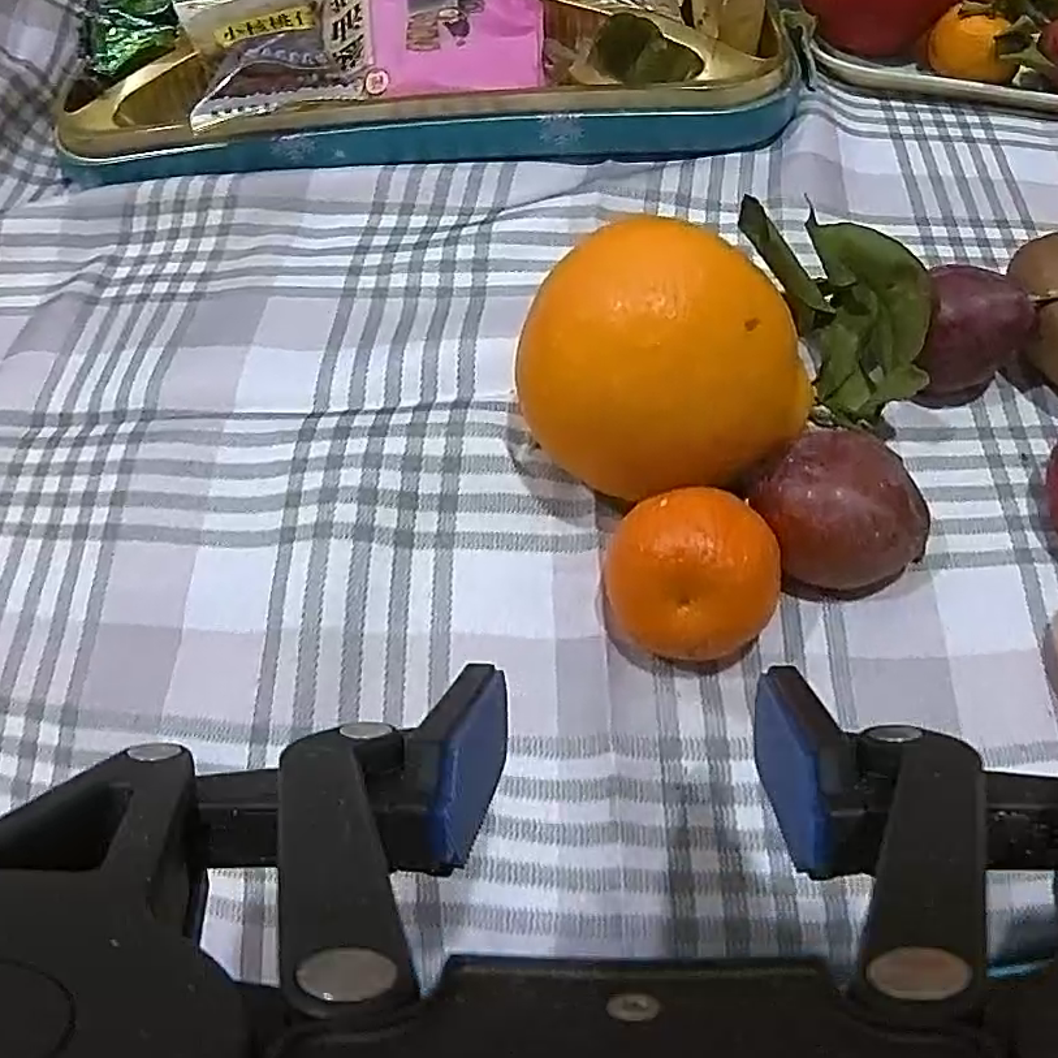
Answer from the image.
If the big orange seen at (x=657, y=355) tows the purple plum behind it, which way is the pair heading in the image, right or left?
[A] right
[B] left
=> [B]
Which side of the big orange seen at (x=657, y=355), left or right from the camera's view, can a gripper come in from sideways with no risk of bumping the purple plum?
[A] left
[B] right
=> [A]
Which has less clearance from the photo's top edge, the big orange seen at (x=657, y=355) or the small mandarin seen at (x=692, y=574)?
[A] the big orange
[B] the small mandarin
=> [A]
